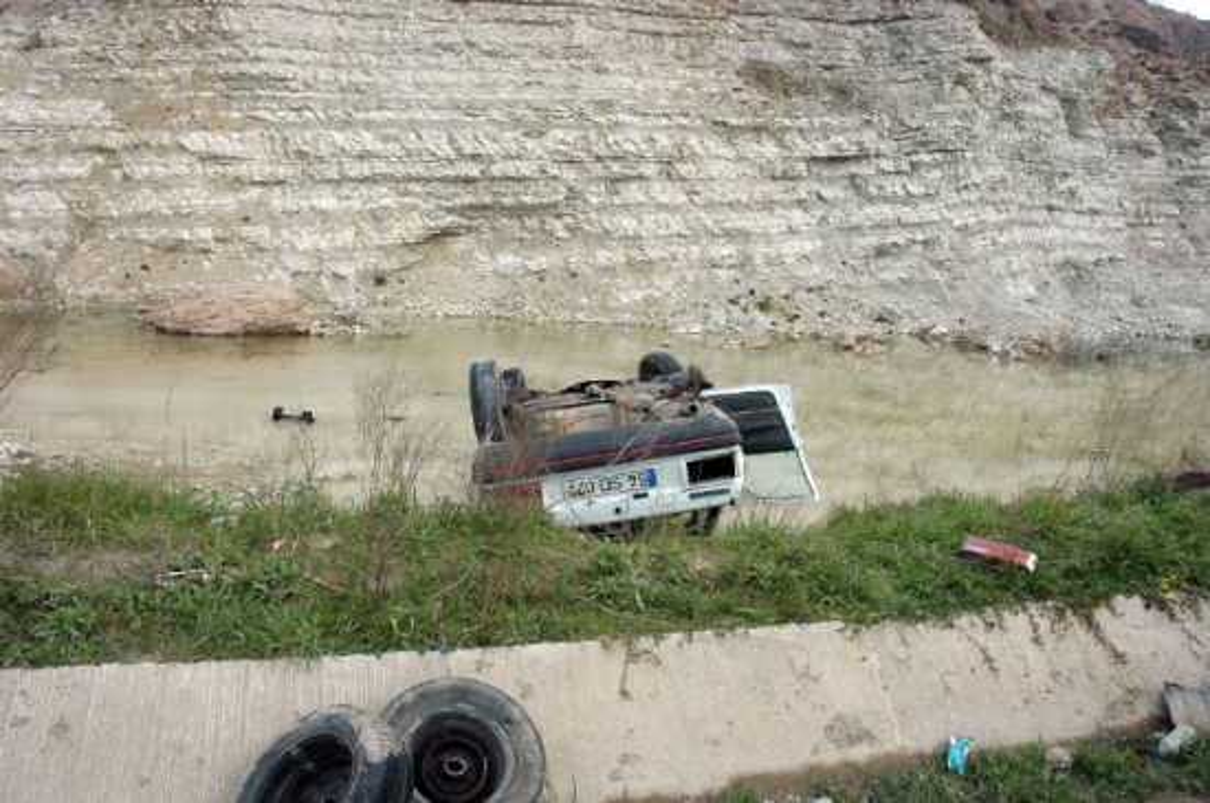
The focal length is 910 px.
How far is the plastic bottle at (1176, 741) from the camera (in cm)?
450.8
